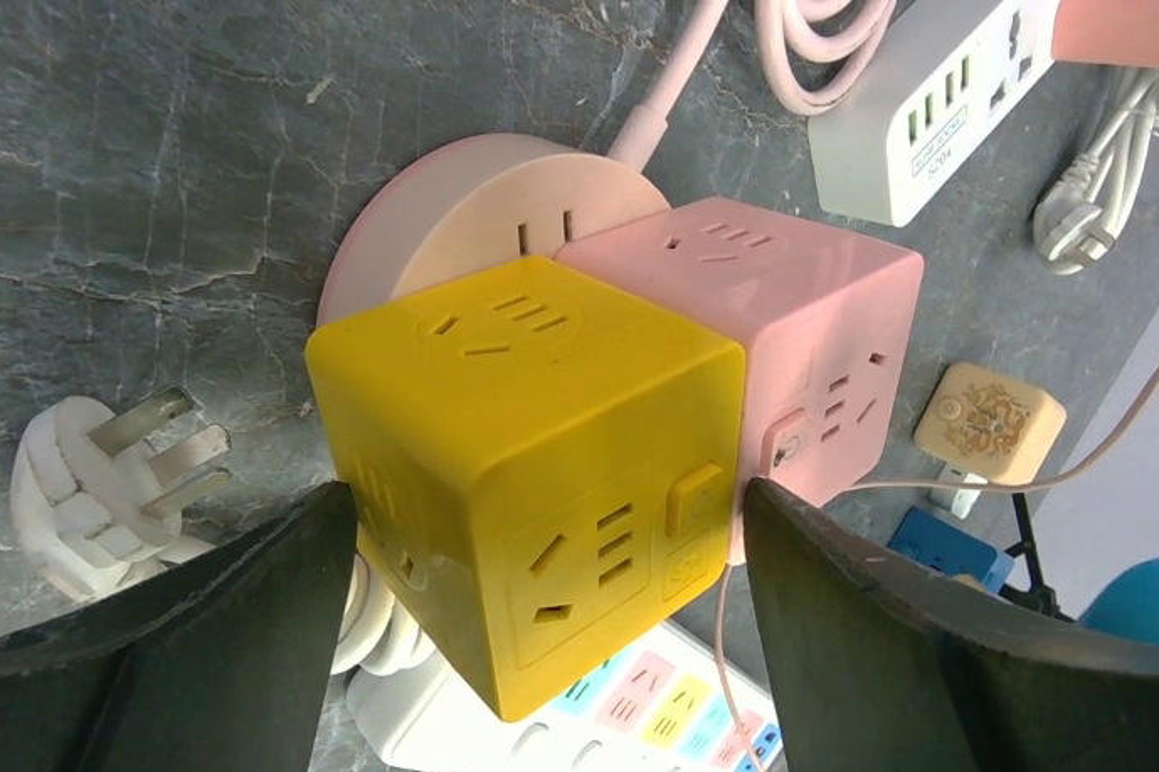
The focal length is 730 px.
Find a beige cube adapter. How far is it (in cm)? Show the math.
Position in the image: (991, 421)
Edges: (934, 395), (1047, 452)
Span in the image = √((1047 - 934)² + (452 - 395)²) = 127 px
True span ≈ 6.8 cm
Depth = focal length · true span / span in the image = 730 · 6.8 / 127 = 39.1 cm
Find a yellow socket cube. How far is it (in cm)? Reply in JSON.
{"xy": [530, 399], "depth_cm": 11.2}
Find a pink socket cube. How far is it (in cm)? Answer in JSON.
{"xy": [798, 286], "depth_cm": 14.1}
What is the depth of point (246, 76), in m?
0.140
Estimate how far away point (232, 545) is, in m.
0.107
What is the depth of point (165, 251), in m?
0.143
